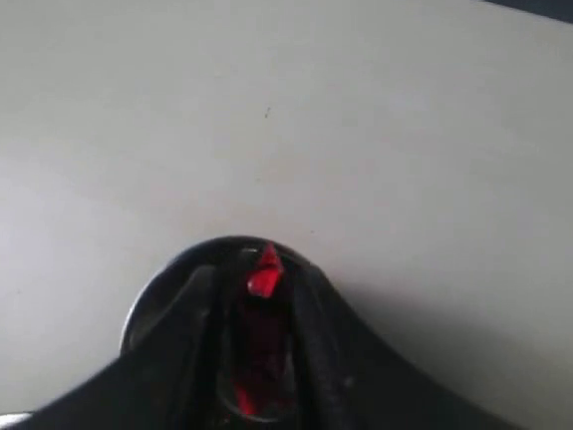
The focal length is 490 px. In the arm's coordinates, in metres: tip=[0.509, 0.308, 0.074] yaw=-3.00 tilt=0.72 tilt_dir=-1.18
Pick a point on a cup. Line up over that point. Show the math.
Cup: pixel (154, 294)
Spot straight below the gripper: (258, 300)
Error right in the image ≈ -0.033 m
Error up in the image ≈ 0.003 m
Image right, in the arm's axes = (cos(yaw), sin(yaw)) = (cos(-3.00), sin(-3.00)) = (-0.990, -0.141)
Image up, in the arm's axes = (-sin(yaw), cos(yaw)) = (0.141, -0.990)
Move = error right * image right + error up * image up = -0.033 * (-0.990, -0.141) + 0.003 * (0.141, -0.990) = (0.033, 0.002) m
Target = tip + move = (0.509, 0.308) + (0.033, 0.002) = (0.542, 0.310) m
Distance to move = sqrt(0.033^2 + 0.002^2) = 0.033 m
Already lined up (within 0.02 m)? 0.033 >= 0.02, so no
